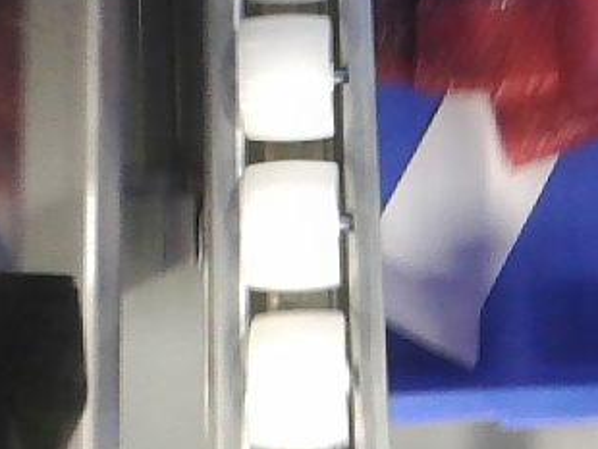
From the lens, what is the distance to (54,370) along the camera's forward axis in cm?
11.6

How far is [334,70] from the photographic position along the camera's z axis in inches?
9.56

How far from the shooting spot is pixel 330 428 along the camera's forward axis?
234 millimetres

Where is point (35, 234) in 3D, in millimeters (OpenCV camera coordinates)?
(-66, 2, 249)

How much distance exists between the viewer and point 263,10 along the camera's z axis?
252mm

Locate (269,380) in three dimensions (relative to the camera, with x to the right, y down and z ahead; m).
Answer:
(-0.007, 0.037, 0.234)

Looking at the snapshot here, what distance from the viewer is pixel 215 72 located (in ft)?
0.84

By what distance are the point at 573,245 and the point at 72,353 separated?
0.66m

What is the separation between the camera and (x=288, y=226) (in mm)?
239

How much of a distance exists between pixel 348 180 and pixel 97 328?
0.07 metres

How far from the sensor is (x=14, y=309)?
112 mm

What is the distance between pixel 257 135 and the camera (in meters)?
0.25

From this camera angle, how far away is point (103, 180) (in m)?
0.25

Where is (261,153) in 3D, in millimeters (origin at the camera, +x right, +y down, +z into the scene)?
(-10, -18, 245)

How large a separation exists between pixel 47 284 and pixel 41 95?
0.14m

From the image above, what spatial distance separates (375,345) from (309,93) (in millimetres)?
66

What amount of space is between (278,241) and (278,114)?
33 millimetres
